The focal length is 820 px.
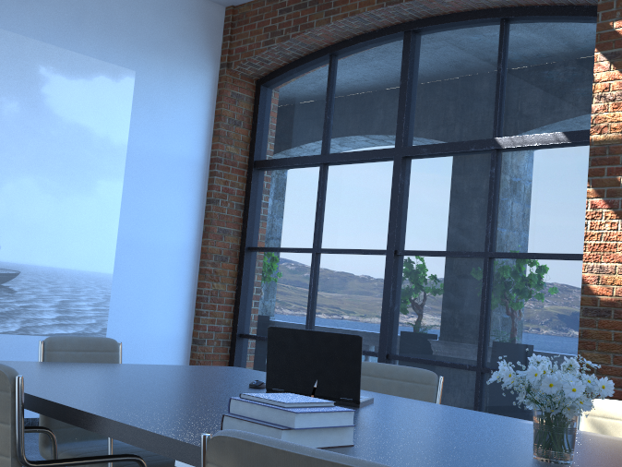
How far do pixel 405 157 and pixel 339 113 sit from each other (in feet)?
2.99

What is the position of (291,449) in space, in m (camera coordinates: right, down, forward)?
(-0.04, 0.39, 1.49)

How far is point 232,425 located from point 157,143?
541 centimetres

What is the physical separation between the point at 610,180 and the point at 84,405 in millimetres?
3703

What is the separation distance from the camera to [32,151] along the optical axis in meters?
6.40

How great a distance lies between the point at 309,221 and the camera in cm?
742

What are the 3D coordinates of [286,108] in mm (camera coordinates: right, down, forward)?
(-237, -1198, 7823)

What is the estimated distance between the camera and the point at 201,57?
25.2 ft

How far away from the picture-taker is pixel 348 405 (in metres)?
3.23

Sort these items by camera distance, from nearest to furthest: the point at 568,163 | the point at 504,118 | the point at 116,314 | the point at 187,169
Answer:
the point at 568,163
the point at 504,118
the point at 116,314
the point at 187,169

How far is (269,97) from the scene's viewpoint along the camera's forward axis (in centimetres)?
800

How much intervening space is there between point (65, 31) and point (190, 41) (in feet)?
4.34

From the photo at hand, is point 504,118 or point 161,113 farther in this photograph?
point 161,113

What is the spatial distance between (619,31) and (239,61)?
3616 mm

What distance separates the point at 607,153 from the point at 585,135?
1.94 ft

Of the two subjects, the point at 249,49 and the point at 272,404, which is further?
the point at 249,49

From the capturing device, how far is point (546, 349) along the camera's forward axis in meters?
5.74

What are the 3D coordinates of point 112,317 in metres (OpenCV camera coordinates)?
(-1.71, 0.73, 6.95)

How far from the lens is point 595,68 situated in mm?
5239

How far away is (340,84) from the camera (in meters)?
7.37

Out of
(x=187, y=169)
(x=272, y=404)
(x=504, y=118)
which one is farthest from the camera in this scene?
(x=187, y=169)

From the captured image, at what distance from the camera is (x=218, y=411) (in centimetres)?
269
